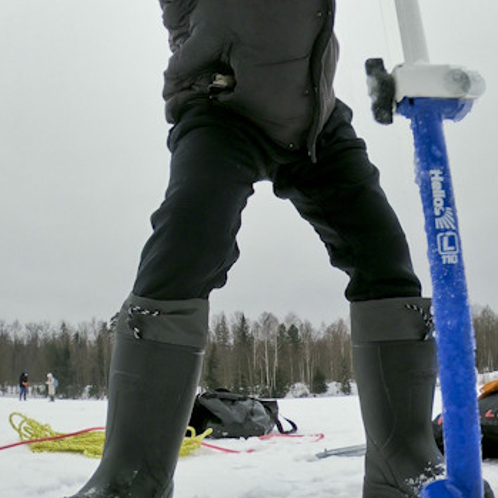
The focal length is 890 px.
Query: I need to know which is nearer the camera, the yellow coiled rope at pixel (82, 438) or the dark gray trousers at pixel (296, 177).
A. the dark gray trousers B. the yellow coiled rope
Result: A. the dark gray trousers
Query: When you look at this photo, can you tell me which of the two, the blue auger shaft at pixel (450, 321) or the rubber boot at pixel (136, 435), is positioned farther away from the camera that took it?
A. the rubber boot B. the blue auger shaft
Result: A. the rubber boot
